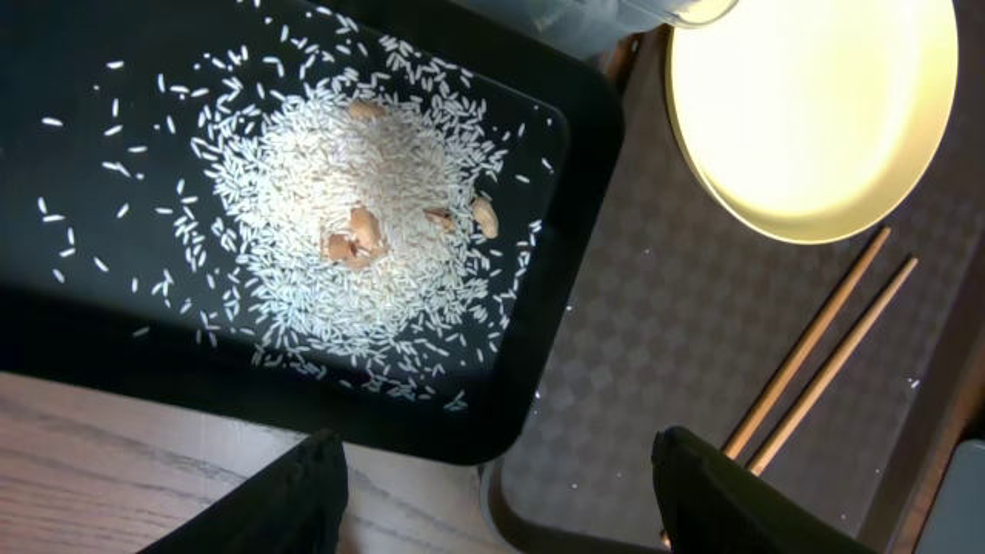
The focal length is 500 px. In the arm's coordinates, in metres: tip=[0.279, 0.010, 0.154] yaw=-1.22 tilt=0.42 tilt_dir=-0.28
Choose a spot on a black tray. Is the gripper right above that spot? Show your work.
Black tray: pixel (70, 345)
Going straight down, the gripper lands at: (411, 306)
Error right in the image ≈ -0.143 m
Error up in the image ≈ -0.010 m
Image right, in the arm's axes = (cos(yaw), sin(yaw)) = (cos(-1.22), sin(-1.22)) = (0.344, -0.939)
Image up, in the arm's axes = (-sin(yaw), cos(yaw)) = (0.939, 0.344)
Move = error right × image right + error up × image up = -0.143 × (0.344, -0.939) + (-0.010) × (0.939, 0.344) = (-0.059, 0.131) m
Target = tip + move = (0.279, 0.010) + (-0.059, 0.131) = (0.220, 0.141) m
Length of the move = √((-0.059)² + 0.131²) = 0.144 m
Lined up (within 0.02 m)? 0.144 ≥ 0.02, so no
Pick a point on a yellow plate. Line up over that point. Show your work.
Yellow plate: pixel (811, 82)
Going straight down, the gripper lands at: (411, 306)
Error right in the image ≈ 0.228 m
Error up in the image ≈ 0.125 m
Image right, in the arm's axes = (cos(yaw), sin(yaw)) = (cos(-1.22), sin(-1.22)) = (0.344, -0.939)
Image up, in the arm's axes = (-sin(yaw), cos(yaw)) = (0.939, 0.344)
Move = error right × image right + error up × image up = 0.228 × (0.344, -0.939) + 0.125 × (0.939, 0.344) = (0.196, -0.171) m
Target = tip + move = (0.279, 0.010) + (0.196, -0.171) = (0.475, -0.161) m
Length of the move = √(0.196² + (-0.171)²) = 0.260 m
Lined up already (within 0.02 m)? 0.260 ≥ 0.02, so no
